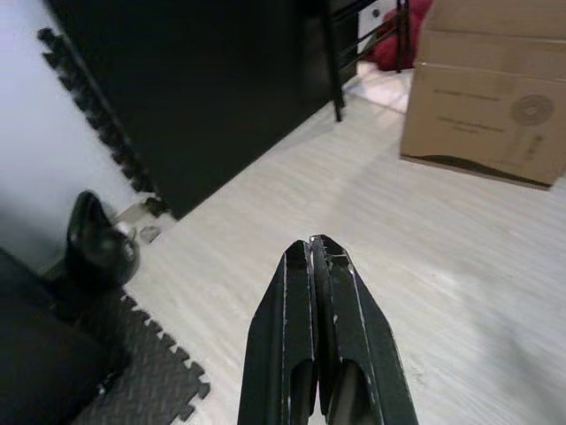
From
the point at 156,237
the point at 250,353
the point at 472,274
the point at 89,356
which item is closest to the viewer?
the point at 250,353

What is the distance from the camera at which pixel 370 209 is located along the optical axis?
1.04m

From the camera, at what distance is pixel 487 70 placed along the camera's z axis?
0.84 meters

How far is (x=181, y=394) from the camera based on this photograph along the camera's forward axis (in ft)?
2.58

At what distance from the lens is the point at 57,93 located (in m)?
0.81

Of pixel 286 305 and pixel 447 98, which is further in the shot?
pixel 447 98

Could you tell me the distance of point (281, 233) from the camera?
1024mm

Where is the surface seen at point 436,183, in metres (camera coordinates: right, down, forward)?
(0.449, -0.080, 1.073)

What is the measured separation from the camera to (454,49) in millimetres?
841

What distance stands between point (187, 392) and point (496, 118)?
98.6 cm

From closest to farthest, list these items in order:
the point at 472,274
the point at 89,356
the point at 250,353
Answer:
the point at 250,353 < the point at 89,356 < the point at 472,274

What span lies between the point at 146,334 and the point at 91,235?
0.27 m

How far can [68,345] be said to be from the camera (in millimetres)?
709

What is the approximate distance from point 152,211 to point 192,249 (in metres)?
0.17

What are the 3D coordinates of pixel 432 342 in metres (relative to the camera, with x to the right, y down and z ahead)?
(0.326, 0.292, 0.796)

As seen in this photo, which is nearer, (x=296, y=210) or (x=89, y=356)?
(x=89, y=356)

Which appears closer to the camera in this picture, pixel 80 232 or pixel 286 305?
pixel 286 305

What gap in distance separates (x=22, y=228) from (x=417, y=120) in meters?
1.06

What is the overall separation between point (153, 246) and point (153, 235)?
0.04m

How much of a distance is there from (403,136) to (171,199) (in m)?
0.71

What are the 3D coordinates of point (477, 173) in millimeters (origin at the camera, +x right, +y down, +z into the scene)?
(568, -111, 1067)

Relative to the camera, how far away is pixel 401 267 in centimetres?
91.7

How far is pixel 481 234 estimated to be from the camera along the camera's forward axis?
3.107 feet
